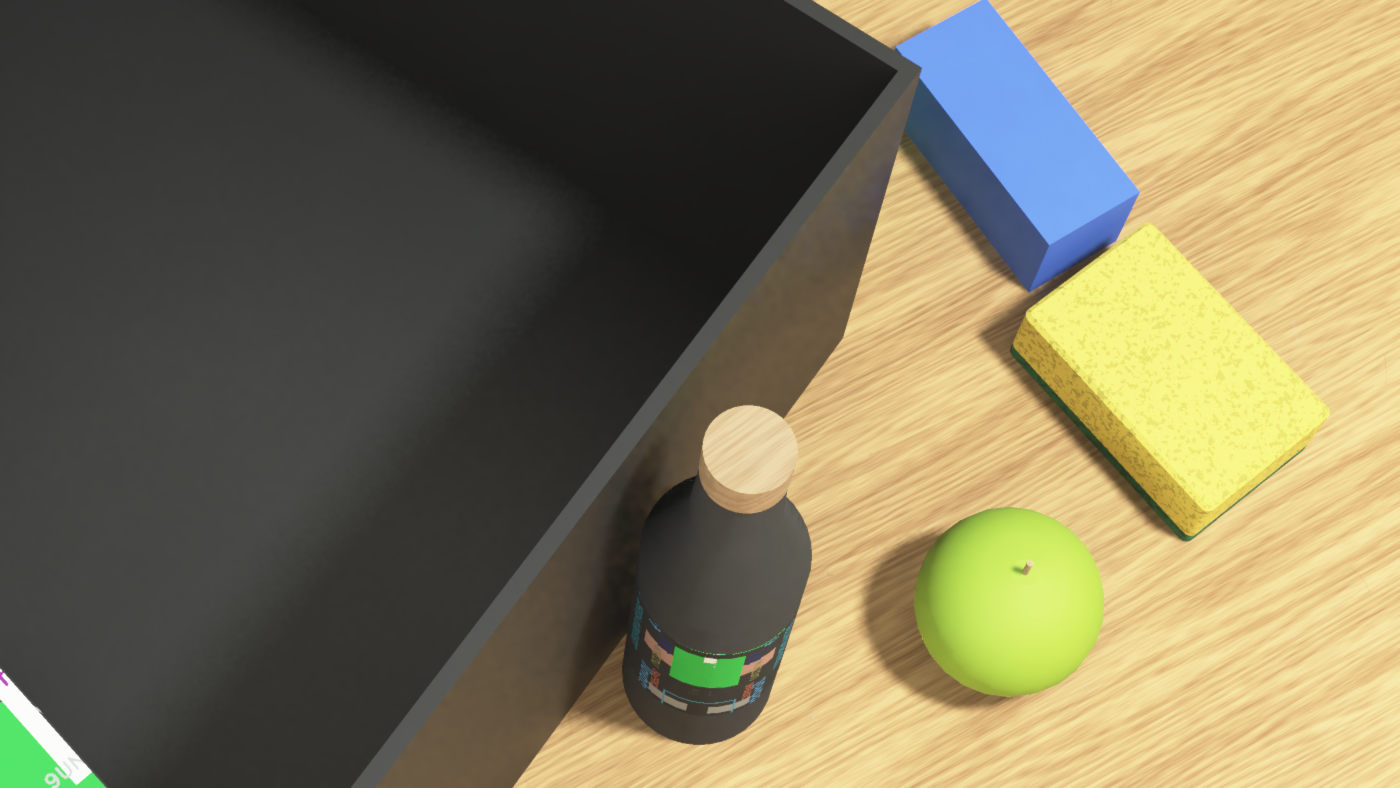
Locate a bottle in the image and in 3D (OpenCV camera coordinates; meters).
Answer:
(718, 584), at (0.006, 0.064, 0.857)

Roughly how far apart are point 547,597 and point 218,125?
355 millimetres

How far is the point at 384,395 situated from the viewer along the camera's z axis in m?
1.049

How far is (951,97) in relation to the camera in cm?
107.6

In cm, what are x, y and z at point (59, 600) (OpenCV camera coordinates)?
(-25.1, 8.1, 100.4)

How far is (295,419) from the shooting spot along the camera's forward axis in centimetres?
104.2

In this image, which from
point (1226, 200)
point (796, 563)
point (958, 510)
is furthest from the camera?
point (1226, 200)

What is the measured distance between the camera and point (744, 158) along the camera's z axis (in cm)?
99.1

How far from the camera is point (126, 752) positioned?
3.221 ft

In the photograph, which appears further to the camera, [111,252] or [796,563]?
[111,252]

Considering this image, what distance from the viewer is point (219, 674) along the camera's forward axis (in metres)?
0.997

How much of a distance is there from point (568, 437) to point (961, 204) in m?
0.203

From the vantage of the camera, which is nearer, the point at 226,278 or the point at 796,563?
the point at 796,563

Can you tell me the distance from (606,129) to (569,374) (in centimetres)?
10.2

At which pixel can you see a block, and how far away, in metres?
(1013, 147), 1.068 metres

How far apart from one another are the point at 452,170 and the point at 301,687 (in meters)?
0.235

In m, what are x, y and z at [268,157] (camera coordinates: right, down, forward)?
(-0.183, -0.100, 1.089)

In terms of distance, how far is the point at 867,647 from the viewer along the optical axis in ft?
3.357

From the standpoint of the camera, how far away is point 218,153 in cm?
108.8
